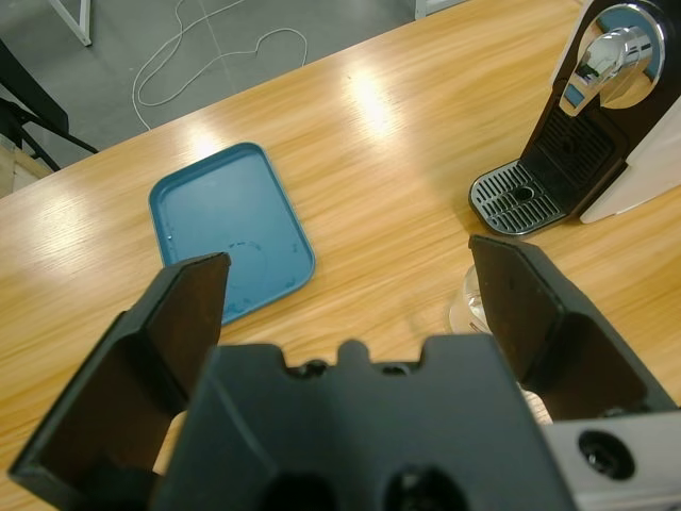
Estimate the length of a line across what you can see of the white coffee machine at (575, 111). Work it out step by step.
Real size ≈ 16.5 cm
Edge pixels: (575, 27), (575, 215)
Size in pixels = 215 - 27 = 188 px
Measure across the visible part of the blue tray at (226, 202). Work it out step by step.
Real size ≈ 17.0 cm
Edge pixels: (166, 264), (289, 205)
Size in pixels = √((289 - 166)² + (264 - 205)²) = 136 px
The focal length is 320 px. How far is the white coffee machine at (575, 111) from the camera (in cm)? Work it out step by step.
Distance = focal length · real size / size in pixels = 320 · 16.5 / 188 = 28.1 cm
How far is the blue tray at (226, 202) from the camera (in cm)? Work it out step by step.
Distance = focal length · real size / size in pixels = 320 · 17.0 / 136 = 40.0 cm
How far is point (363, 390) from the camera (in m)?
0.05
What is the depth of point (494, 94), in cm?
42.8
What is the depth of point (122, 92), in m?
1.74
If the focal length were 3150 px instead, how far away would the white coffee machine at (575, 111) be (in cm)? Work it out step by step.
Distance = focal length · real size / size in pixels = 3150 · 16.5 / 188 = 276.5 cm
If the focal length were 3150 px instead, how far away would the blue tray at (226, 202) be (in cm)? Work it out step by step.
Distance = focal length · real size / size in pixels = 3150 · 17.0 / 136 = 393.8 cm
